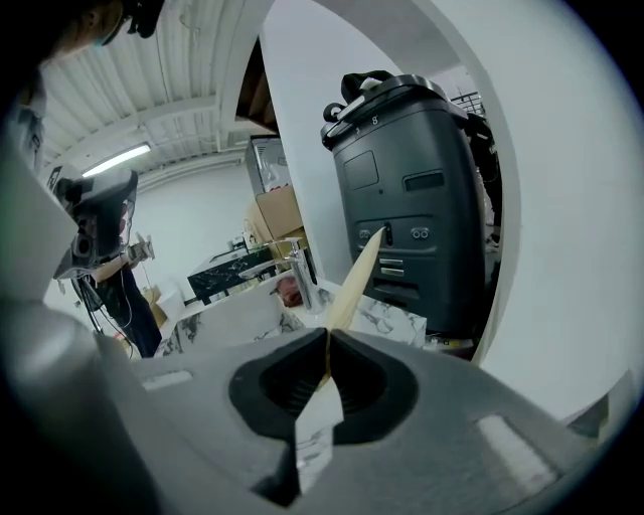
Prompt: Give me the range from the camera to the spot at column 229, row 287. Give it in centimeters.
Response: In camera coordinates, the spot at column 229, row 287 has a depth of 77.1 centimeters.

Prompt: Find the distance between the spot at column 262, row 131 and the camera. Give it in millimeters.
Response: From the viewpoint of this photo, the spot at column 262, row 131 is 2004 millimeters away.

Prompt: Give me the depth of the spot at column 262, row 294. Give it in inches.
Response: The camera sees the spot at column 262, row 294 at a depth of 18.4 inches.

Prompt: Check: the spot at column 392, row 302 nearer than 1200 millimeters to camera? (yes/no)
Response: Yes

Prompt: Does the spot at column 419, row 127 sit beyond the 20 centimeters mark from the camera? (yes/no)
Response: Yes

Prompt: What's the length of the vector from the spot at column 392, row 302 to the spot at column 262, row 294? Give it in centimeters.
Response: The segment joining the spot at column 392, row 302 and the spot at column 262, row 294 has a length of 53.6 centimeters.

